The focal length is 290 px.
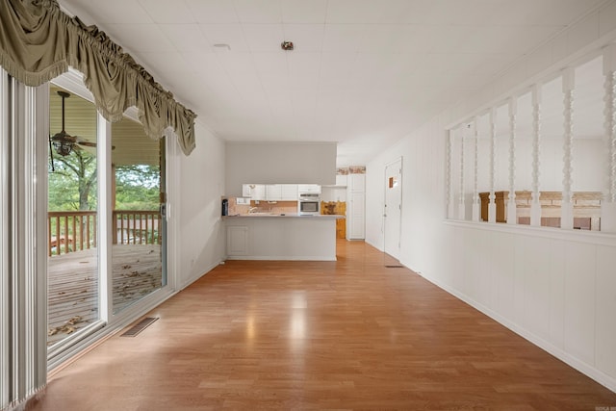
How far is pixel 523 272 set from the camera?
291 centimetres

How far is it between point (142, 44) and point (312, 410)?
3.35 meters

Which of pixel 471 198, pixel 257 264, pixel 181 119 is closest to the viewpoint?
pixel 181 119

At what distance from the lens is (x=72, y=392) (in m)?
1.98

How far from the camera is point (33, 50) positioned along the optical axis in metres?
1.76

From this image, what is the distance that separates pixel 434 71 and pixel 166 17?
2707 millimetres

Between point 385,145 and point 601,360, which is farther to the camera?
point 385,145

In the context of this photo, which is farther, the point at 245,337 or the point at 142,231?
the point at 142,231

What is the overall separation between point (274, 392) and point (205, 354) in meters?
0.81

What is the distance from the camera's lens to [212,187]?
235 inches

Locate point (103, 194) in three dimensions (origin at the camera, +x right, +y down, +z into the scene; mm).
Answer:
(-1935, -100, 2773)

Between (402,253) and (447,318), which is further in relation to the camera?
(402,253)

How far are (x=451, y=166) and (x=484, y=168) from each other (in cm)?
130

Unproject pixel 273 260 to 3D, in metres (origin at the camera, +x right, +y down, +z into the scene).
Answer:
(-0.79, 1.27, 6.81)

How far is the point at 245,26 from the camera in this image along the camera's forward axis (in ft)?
8.05

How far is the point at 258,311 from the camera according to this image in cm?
352

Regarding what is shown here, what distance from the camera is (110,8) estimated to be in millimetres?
2236

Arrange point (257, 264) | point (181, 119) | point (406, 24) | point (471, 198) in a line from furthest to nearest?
point (257, 264), point (471, 198), point (181, 119), point (406, 24)

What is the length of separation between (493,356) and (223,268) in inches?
187

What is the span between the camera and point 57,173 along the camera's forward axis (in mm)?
3205

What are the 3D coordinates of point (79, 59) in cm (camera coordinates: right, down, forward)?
(-167, -107, 214)

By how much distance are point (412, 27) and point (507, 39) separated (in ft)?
3.08

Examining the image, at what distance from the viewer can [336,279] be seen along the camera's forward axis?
199 inches
